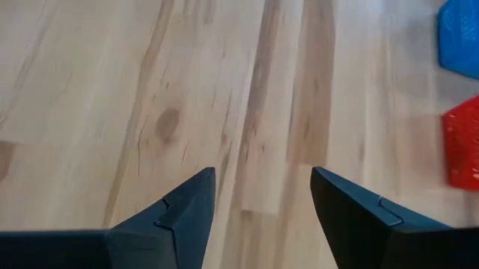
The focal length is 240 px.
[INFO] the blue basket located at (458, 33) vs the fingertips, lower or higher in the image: higher
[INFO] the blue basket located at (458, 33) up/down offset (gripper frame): up by 0.068m
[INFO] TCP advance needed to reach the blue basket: 0.217m
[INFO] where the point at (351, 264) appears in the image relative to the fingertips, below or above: below
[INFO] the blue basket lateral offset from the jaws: right by 0.245m
